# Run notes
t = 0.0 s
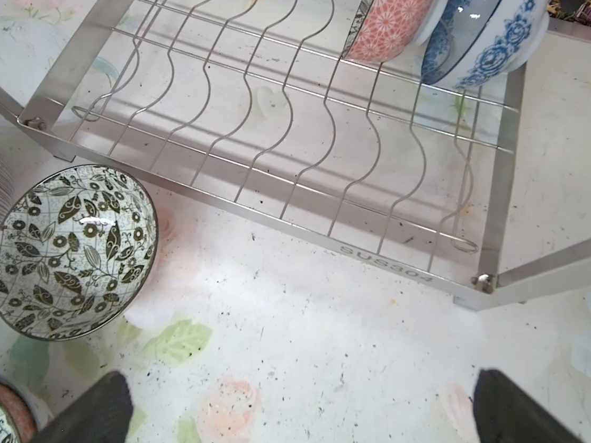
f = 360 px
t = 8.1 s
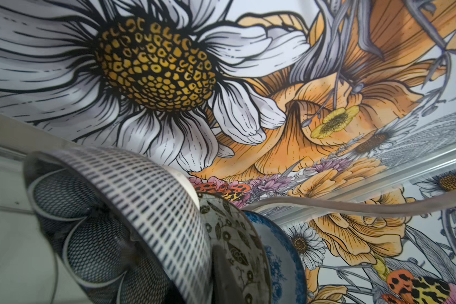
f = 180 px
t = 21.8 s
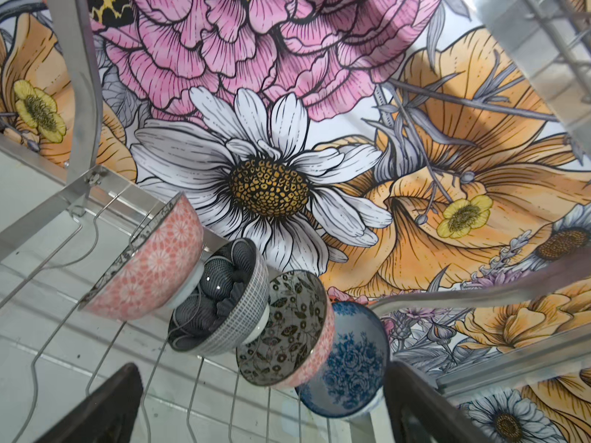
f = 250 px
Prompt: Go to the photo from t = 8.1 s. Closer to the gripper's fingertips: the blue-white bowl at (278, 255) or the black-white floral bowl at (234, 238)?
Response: black-white floral bowl

